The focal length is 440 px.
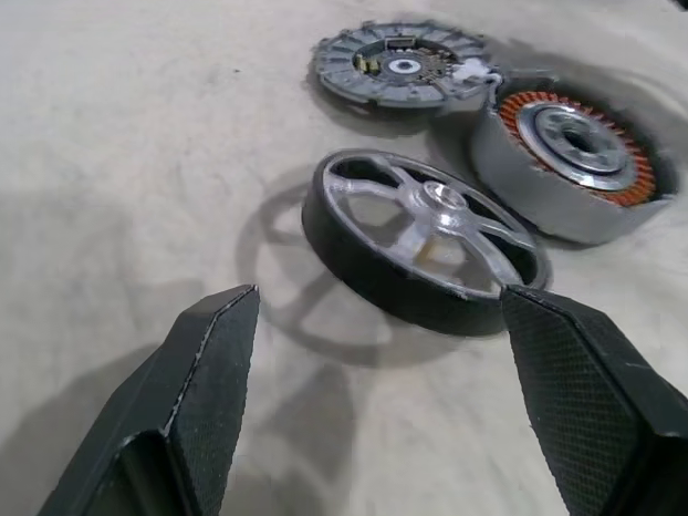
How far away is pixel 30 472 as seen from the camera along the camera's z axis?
0.099 meters

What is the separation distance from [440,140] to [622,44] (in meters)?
0.238

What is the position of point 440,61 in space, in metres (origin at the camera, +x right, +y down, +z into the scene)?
(0.051, -0.104, 0.229)

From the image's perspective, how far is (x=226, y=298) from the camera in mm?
100

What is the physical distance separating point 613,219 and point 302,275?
0.413 ft

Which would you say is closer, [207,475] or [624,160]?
[207,475]

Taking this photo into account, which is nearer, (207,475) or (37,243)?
(207,475)

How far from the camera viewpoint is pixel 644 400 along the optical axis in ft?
0.198

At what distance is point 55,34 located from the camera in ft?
0.636

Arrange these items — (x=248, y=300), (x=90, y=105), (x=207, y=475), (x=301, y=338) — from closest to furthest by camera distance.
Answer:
(x=207, y=475) < (x=248, y=300) < (x=301, y=338) < (x=90, y=105)

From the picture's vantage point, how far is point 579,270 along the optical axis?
0.182 metres

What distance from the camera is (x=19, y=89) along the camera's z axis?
0.169m

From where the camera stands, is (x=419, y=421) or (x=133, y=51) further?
(x=133, y=51)

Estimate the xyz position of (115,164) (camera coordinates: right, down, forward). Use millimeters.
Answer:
(-84, -35, 159)

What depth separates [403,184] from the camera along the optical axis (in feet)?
0.538

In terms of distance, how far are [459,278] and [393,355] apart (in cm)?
3.8

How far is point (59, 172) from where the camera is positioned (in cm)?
15.1

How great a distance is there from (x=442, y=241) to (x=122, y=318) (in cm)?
10.8

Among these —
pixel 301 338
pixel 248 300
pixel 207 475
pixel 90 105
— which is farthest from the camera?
pixel 90 105

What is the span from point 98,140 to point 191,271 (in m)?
0.070

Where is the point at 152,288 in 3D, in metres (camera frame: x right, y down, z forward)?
(-0.060, 0.010, 0.134)

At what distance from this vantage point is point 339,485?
113 mm

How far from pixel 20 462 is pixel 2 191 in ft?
0.294
